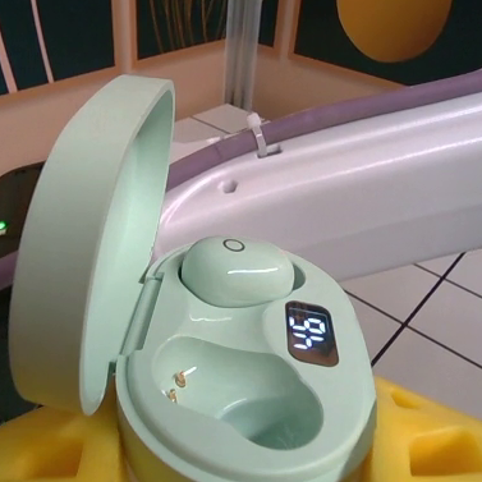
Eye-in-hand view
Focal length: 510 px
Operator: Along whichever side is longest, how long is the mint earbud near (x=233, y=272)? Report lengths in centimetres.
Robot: 2.1 centimetres
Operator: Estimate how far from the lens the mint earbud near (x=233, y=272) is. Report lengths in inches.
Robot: 3.5 inches
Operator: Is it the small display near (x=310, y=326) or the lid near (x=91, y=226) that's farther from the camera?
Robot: the small display
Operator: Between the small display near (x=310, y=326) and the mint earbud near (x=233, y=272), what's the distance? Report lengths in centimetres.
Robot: 1.6 centimetres
